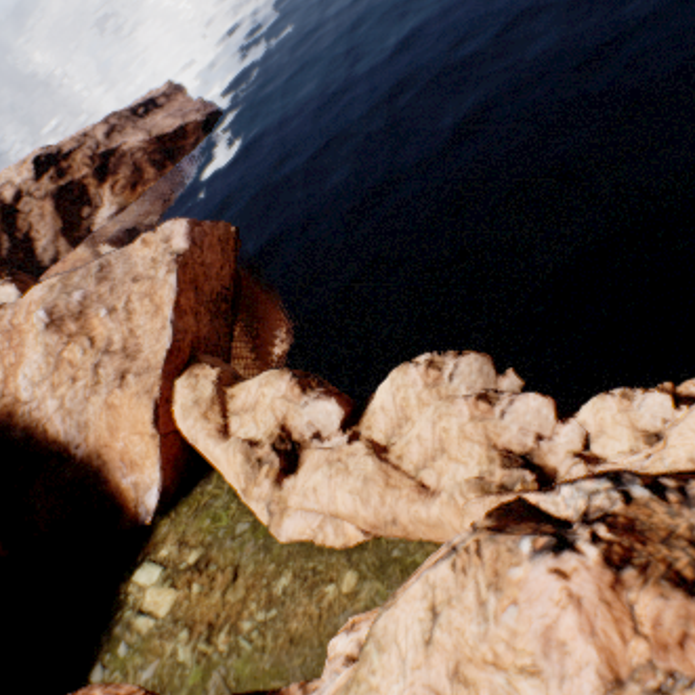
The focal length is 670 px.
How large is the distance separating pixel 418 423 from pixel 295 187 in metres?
33.7

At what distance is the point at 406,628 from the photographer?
21631mm

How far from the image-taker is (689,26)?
44.2 m

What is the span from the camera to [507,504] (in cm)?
2525

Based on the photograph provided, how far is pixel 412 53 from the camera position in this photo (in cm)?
6377

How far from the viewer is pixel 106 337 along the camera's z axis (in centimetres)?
5058

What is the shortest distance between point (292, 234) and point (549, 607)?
41.9 m

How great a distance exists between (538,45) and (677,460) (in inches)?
1599

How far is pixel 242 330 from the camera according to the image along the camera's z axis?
170 ft

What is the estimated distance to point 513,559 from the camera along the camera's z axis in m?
20.4

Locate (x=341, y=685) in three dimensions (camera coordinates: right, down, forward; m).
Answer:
(-0.19, 11.81, 24.67)

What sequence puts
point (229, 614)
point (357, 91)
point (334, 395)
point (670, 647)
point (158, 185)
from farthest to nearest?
point (158, 185), point (357, 91), point (334, 395), point (229, 614), point (670, 647)

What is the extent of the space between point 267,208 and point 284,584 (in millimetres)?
37249

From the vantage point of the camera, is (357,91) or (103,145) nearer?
(357,91)

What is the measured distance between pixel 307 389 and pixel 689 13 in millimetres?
37281

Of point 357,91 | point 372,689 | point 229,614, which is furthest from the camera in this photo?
point 357,91

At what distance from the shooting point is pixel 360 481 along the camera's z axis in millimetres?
32260

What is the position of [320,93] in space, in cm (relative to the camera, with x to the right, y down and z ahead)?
(-287, -2717, 6958)

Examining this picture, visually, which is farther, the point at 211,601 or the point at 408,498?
the point at 211,601

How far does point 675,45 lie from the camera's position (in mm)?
43935

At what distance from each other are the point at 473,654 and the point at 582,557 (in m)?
4.09

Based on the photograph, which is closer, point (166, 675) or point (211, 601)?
point (166, 675)

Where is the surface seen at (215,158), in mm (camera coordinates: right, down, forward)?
(-14775, -21408, 74248)
